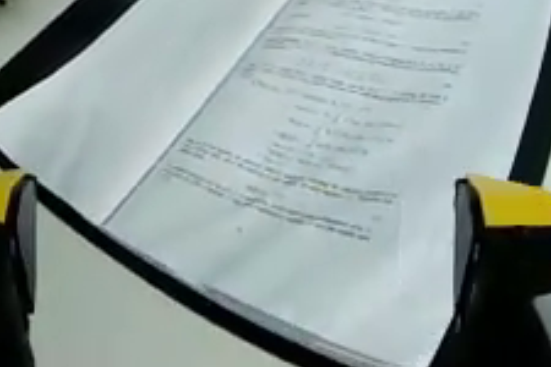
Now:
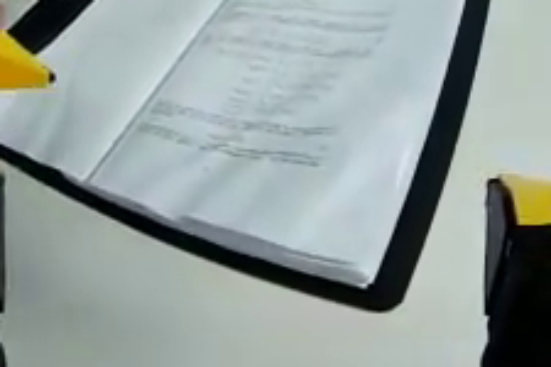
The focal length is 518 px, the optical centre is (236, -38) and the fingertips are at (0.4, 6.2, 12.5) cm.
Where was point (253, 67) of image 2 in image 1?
[301, 107]
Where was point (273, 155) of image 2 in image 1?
[317, 220]
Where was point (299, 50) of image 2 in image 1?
[355, 90]
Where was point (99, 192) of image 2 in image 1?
[117, 239]
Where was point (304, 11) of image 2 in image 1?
[363, 41]
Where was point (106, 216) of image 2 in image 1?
[125, 267]
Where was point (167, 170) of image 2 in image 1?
[194, 225]
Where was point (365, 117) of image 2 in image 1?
[427, 181]
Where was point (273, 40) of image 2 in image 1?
[325, 75]
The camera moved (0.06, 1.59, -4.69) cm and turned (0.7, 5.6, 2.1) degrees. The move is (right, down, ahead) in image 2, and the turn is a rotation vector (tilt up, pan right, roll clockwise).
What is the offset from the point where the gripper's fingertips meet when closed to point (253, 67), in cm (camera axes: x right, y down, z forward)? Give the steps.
In image 1: (301, 107)
Lens distortion: too large to triangulate
Depth ≈ 32.6 cm
Right of the camera = (x − centre x) × depth ÷ focal length = (253 − 236) × 32.6 ÷ 518 = 1.1 cm
Down from the camera = (y − centre y) × depth ÷ focal length = (67 − (-38)) × 32.6 ÷ 518 = 6.6 cm
From the fingertips = (right, down, depth) − fingertips = (1.1, 6.6, 32.6) − (0.4, 6.2, 12.5) = (0.7, 0.4, 20.1) cm
Between the fingers? no
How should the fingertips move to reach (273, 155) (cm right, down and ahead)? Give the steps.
In image 1: (317, 220)
Lens distortion: too large to triangulate
Depth ≈ 25.6 cm
Right of the camera ≈ 1.9 cm
Down from the camera ≈ 10.1 cm
From the fingertips = (right, down, depth) − fingertips = (1.9, 10.1, 25.6) − (0.4, 6.2, 12.5) = (1.5, 3.9, 13.1) cm
Between the fingers? no
